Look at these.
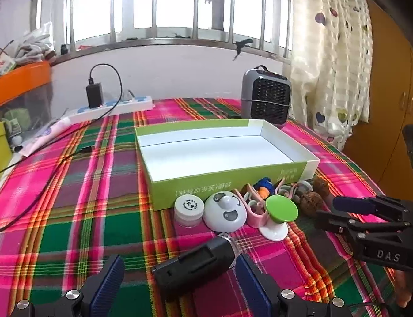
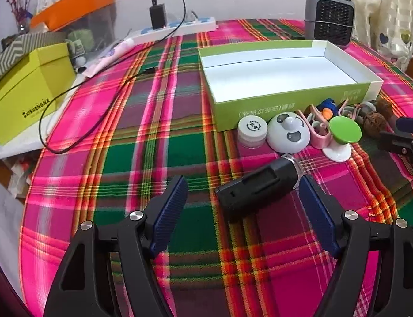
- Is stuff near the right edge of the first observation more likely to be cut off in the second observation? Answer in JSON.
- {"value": "yes"}
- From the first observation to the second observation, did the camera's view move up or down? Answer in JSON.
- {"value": "down"}
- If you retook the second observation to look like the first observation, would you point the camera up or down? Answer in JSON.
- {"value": "up"}
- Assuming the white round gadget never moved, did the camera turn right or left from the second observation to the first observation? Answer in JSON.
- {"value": "right"}
